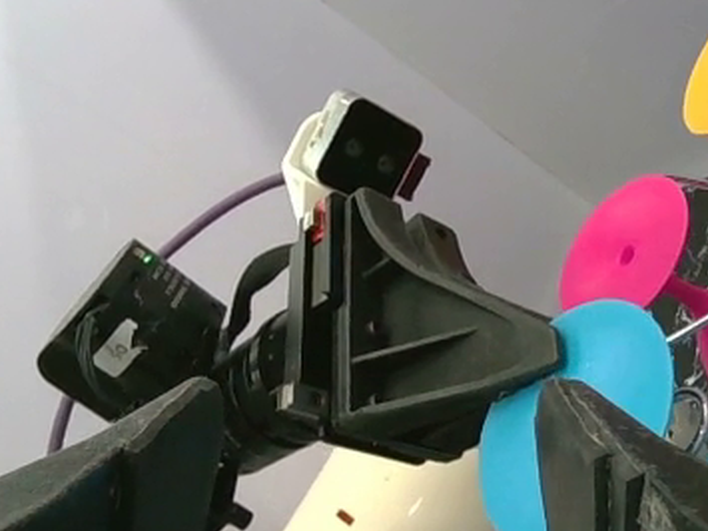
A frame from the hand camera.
* **lens-to-pixel (555,54) distance:** 36.1 in.
* **pixel (18,516) range from camera:** 3.2 in.
* **dist pixel (210,318) to pixel (18,516):** 10.5 in.
* **closer to camera (pixel (302,106) vs pixel (397,466)):** Pixel (397,466).
* **spatial distance pixel (302,106) to pixel (148,170):** 8.0 in.
* **camera depth of pixel (148,170):** 34.9 in.
* **camera depth of pixel (160,134):** 35.5 in.
* **range to pixel (210,318):** 13.6 in.
